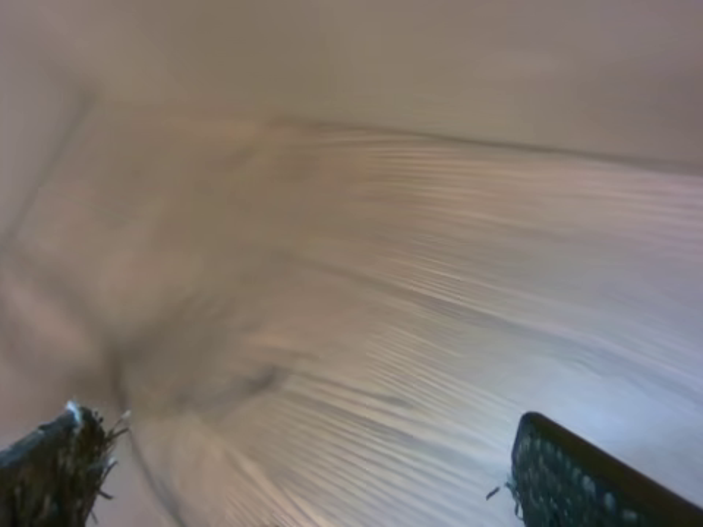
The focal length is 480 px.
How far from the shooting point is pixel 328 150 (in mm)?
568

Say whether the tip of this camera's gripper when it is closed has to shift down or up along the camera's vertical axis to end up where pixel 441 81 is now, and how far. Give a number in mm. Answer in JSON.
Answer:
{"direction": "up", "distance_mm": 193}

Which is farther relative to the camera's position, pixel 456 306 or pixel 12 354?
pixel 12 354

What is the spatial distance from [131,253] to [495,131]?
51.4cm

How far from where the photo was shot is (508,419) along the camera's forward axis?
0.378m

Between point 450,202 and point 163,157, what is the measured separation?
18.72 inches

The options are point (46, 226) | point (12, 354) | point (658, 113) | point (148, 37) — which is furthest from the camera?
point (46, 226)

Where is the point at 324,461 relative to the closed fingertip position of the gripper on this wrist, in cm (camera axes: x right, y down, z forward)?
(-1.7, 14.5, 33.3)

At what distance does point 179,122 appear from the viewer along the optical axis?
73.4cm

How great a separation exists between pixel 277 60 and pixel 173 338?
346mm

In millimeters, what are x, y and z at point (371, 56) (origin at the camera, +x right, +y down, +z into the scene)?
(17, -186, 428)

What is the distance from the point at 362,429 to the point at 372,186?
250mm

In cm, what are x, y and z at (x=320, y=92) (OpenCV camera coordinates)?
(-3.6, -19.0, 52.5)

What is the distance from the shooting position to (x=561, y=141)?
0.426m

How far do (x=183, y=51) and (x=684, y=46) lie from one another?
51.5 centimetres

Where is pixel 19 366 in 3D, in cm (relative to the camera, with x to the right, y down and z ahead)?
(-51.1, 15.9, 69.0)

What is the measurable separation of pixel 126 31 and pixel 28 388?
20.60 inches

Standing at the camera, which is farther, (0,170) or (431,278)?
(0,170)

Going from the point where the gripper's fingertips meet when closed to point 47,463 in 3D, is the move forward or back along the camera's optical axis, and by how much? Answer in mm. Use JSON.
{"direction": "back", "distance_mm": 24}

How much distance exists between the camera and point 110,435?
553mm

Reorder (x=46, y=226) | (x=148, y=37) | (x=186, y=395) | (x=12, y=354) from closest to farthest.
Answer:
1. (x=186, y=395)
2. (x=148, y=37)
3. (x=12, y=354)
4. (x=46, y=226)

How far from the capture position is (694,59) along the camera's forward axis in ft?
0.977

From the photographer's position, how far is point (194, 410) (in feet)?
1.681

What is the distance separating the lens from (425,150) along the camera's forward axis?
506mm

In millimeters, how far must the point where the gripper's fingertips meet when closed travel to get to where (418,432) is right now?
332

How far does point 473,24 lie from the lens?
34.3cm

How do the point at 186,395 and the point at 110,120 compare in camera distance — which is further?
the point at 110,120
